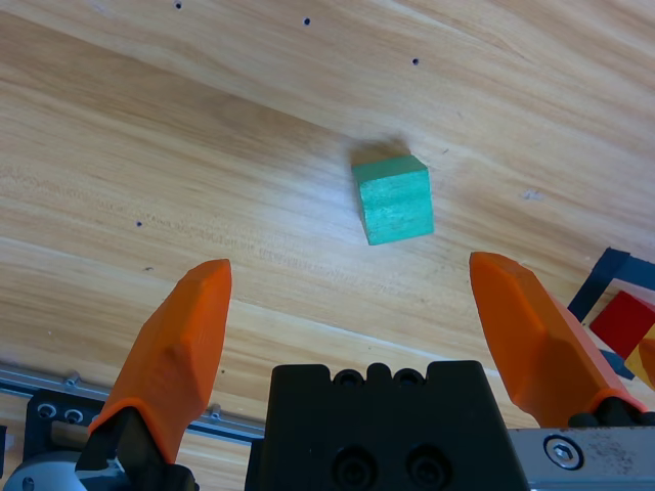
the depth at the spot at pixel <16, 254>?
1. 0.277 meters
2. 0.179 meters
1.

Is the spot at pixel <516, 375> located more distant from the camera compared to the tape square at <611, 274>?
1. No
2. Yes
1.

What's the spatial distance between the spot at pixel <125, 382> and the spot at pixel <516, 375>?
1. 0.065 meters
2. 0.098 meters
2.

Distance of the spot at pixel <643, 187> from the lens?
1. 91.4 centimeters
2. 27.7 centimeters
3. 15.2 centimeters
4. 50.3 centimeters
2.

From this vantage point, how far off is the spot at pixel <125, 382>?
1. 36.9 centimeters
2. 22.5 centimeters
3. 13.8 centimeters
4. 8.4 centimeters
4.

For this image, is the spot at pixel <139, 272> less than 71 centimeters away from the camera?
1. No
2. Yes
2.

